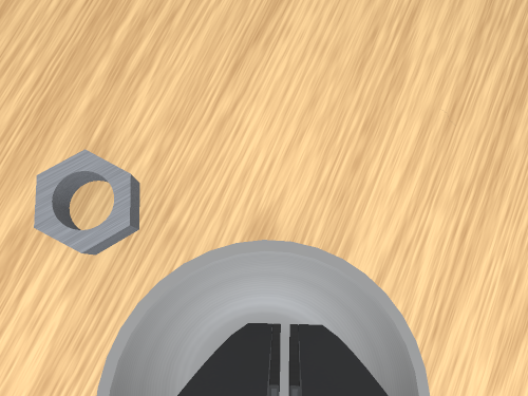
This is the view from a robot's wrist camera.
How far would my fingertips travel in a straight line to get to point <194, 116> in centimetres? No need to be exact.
About 8 centimetres
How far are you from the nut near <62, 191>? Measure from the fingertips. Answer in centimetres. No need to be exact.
About 8 centimetres
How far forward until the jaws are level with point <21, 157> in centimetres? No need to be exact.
About 3 centimetres
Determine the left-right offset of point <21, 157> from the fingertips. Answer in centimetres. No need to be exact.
Left: 8 centimetres
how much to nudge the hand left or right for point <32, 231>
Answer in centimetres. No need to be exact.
Left: 8 centimetres
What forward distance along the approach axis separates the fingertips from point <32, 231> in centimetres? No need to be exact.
About 2 centimetres
